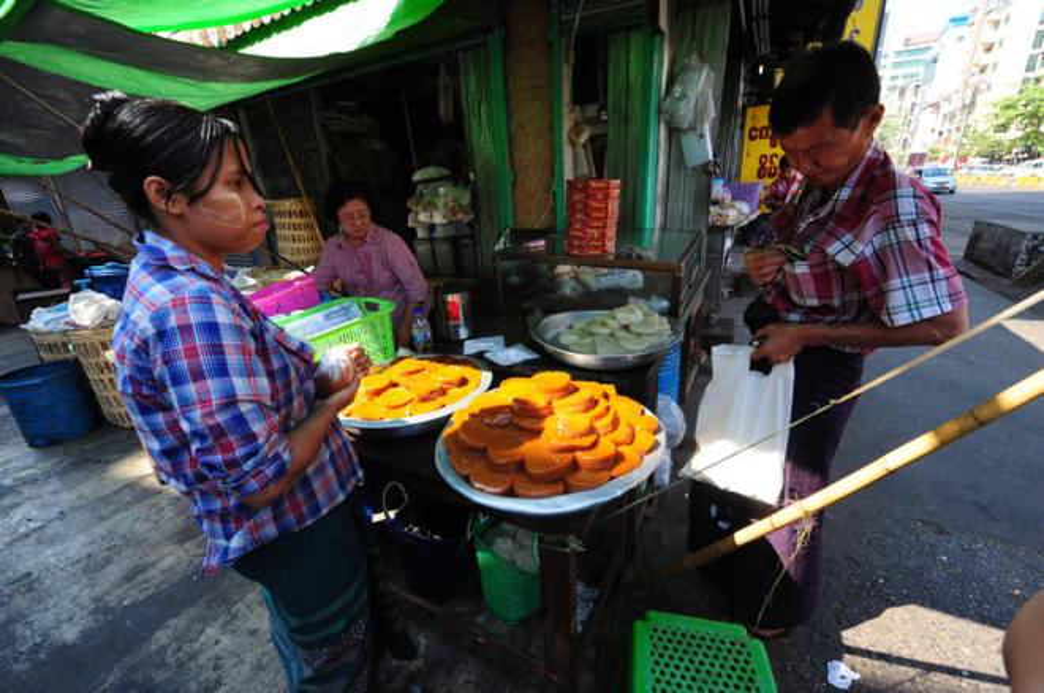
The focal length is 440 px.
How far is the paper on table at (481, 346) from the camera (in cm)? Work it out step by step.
Edges: (462, 348), (505, 340)
Real size ~ 27.1 cm
Size in the image = sqrt((505 - 462)**2 + (348 - 340)**2) = 44 px
Depth = focal length * real size / size in the image = 440 * 27.1 / 44 = 271.0 cm
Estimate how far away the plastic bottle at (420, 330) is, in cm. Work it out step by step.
Edges: (421, 309), (421, 352)
Real size ~ 27.1 cm
Size in the image = 352 - 309 = 43 px
Depth = focal length * real size / size in the image = 440 * 27.1 / 43 = 277.3 cm
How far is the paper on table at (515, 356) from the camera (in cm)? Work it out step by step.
Edges: (484, 355), (539, 356)
Real size ~ 32.1 cm
Size in the image = sqrt((539 - 484)**2 + (356 - 355)**2) = 55 px
Depth = focal length * real size / size in the image = 440 * 32.1 / 55 = 256.8 cm
